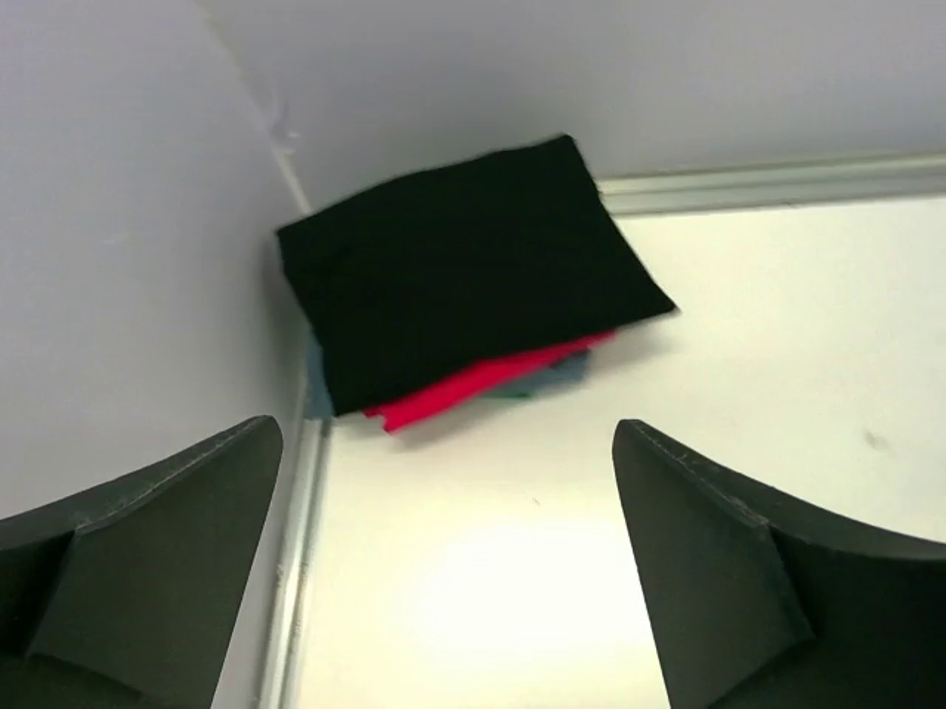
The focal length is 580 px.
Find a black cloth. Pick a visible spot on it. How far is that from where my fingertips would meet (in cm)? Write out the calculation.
Where the fingertips would meet: at (445, 429), depth ≈ 14.9 cm
Black cloth: at (451, 266), depth ≈ 50.6 cm
Ahead = object depth - fingertip depth = 50.6 - 14.9 = 35.7 cm
Right of the fingertips ≈ -0.8 cm
Down from the fingertips ≈ -10.2 cm
Straight-line distance = sqrt(ahead^2 + right^2 + down^2) = sqrt(35.7^2 + (-0.8)^2 + (-10.2)^2) = 37.1 cm
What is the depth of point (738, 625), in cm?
8.2
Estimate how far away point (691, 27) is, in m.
0.49
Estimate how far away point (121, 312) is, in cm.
37.2
